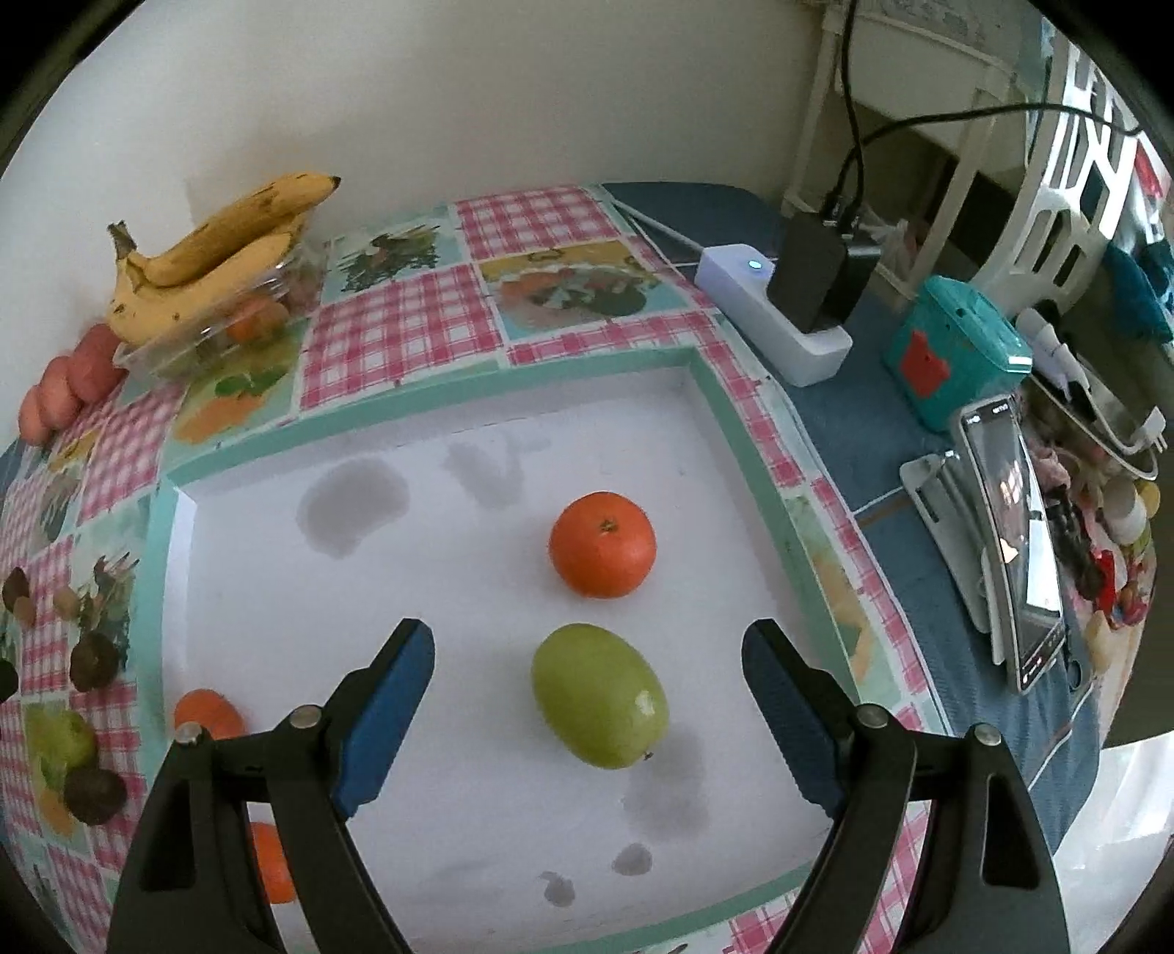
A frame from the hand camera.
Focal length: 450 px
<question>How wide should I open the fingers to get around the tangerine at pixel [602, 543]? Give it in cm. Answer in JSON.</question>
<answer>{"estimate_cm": 3.8}</answer>
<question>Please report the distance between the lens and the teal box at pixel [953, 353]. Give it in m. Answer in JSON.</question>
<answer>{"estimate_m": 0.193}</answer>
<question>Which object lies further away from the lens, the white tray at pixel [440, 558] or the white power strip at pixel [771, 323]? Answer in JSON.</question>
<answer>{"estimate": "white power strip"}</answer>
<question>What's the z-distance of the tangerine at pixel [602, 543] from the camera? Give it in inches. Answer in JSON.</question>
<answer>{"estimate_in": 6.0}</answer>
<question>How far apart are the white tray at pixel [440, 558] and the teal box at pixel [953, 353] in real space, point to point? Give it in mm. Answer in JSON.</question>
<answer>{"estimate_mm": 305}</answer>
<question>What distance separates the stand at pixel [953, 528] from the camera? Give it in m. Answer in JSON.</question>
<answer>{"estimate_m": 0.193}</answer>
